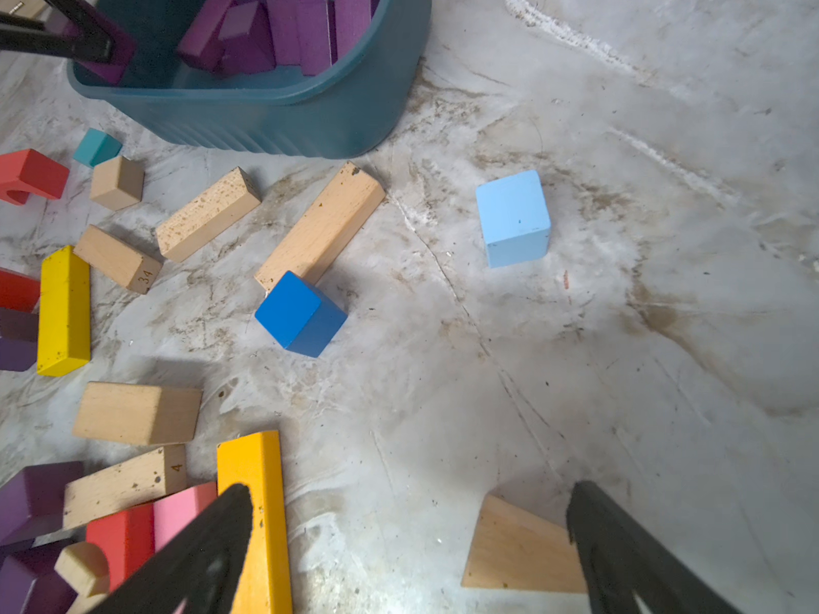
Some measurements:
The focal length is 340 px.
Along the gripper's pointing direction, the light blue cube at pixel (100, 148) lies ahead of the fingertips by 252 millimeters.
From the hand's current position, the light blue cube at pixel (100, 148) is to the left.
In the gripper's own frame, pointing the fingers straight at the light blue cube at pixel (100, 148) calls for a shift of 268 millimeters to the left and 69 millimeters up.
